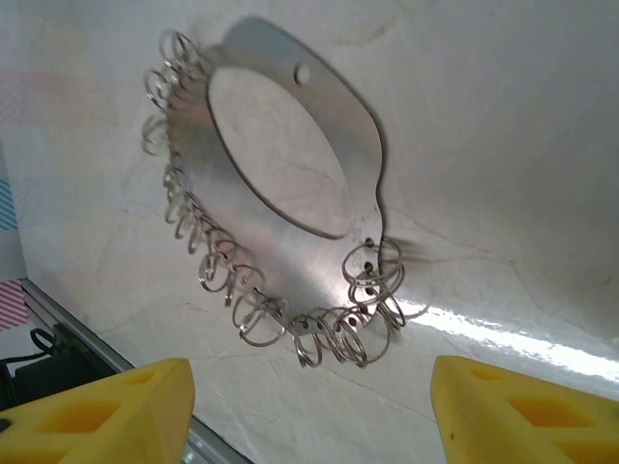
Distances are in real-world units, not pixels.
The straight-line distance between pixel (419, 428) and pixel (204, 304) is 15.0 centimeters.
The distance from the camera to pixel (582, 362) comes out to 10.8 centimeters.
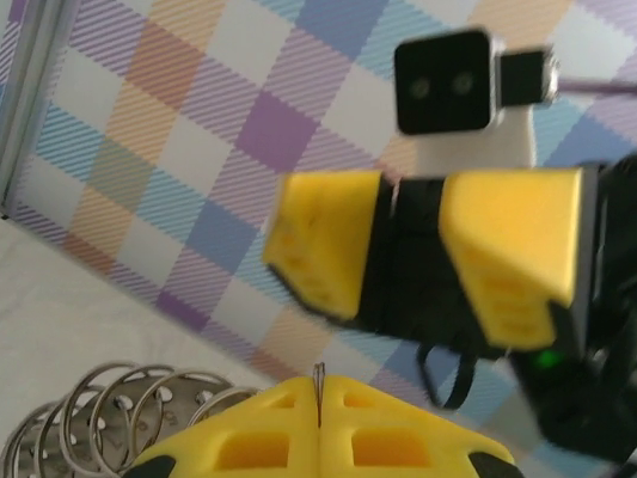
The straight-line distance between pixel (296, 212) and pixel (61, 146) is 67.7 centimeters.
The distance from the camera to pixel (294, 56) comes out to 58.4 centimeters.
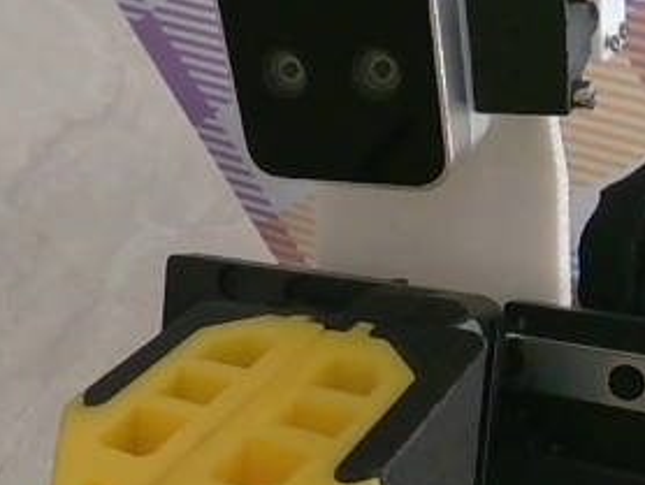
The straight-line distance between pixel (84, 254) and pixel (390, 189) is 29.7 centimeters.
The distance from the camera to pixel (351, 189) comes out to 17.5 centimeters.
